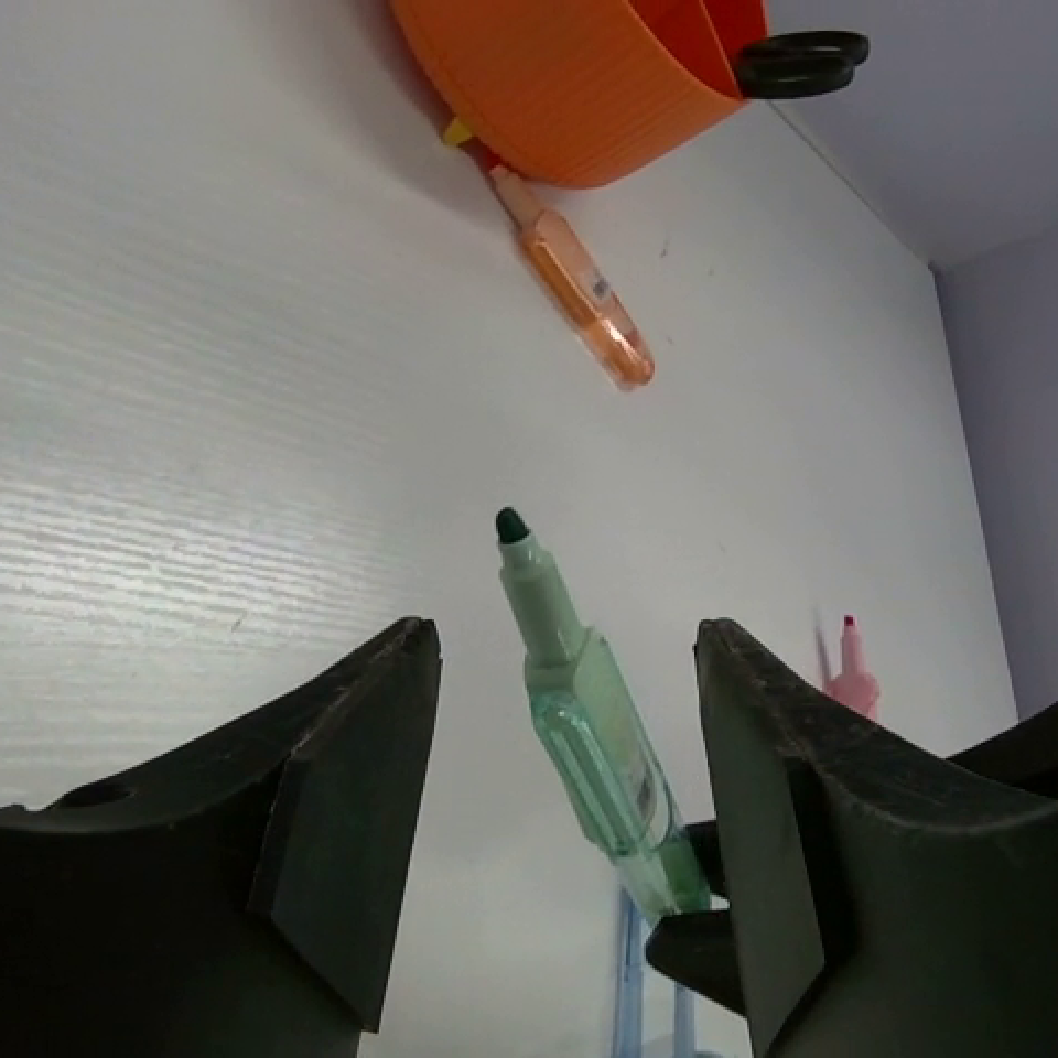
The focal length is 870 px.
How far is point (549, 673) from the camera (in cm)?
15.6
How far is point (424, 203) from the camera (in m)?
0.314
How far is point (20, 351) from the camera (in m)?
0.199
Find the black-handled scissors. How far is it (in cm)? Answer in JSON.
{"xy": [792, 65], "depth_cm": 32.0}
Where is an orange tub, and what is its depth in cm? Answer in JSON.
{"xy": [580, 89], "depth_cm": 29.6}
